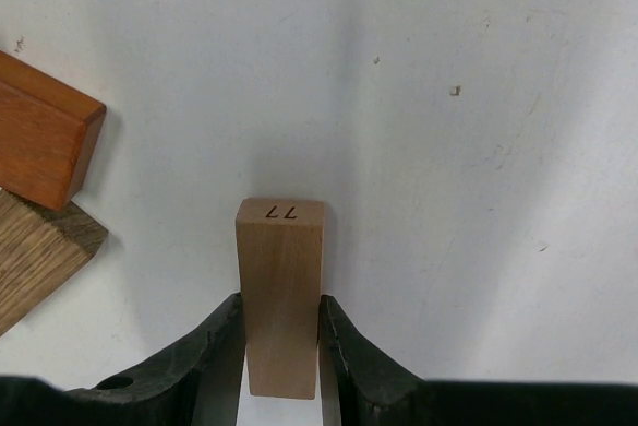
> For a robot that picked up the reddish-brown block located at 23,129, which way would it carry it to reach the grainy tan block located at 278,231, left or right in the frame?
a: left
b: right
b: right
> I need the image direction: is the reddish-brown block located at 23,129 up or down from the grainy tan block located at 278,231 in this shot?
a: down
b: up
b: up
